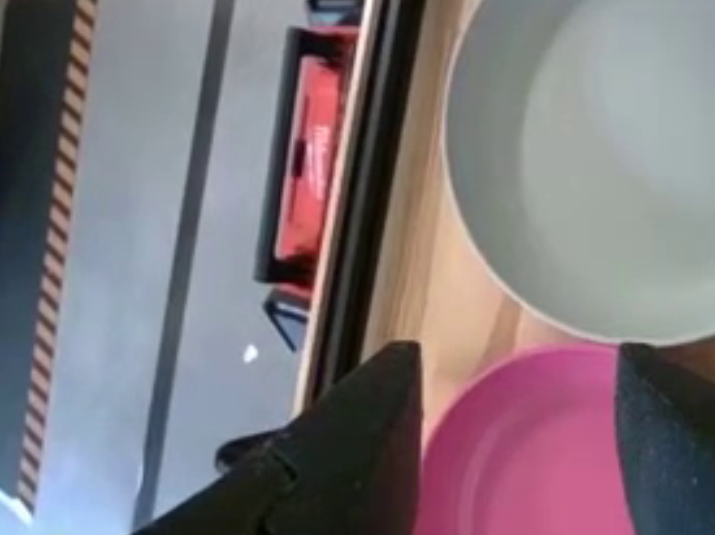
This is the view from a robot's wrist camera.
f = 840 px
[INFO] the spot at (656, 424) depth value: 0.09 metres
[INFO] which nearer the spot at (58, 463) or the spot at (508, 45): the spot at (508, 45)
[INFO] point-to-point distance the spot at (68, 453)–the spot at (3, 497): 0.40 metres
